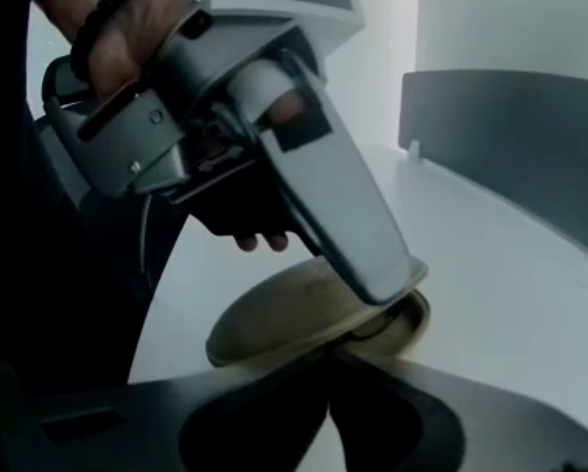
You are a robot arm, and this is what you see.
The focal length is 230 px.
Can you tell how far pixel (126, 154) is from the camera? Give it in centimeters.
11.2 centimeters.
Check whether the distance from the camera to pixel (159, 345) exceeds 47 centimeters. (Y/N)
N.
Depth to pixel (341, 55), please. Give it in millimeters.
728 millimeters.
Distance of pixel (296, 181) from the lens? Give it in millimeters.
108 millimeters.
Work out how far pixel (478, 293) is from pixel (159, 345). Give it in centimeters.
31.8 centimeters.
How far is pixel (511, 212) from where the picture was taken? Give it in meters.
0.318 meters.
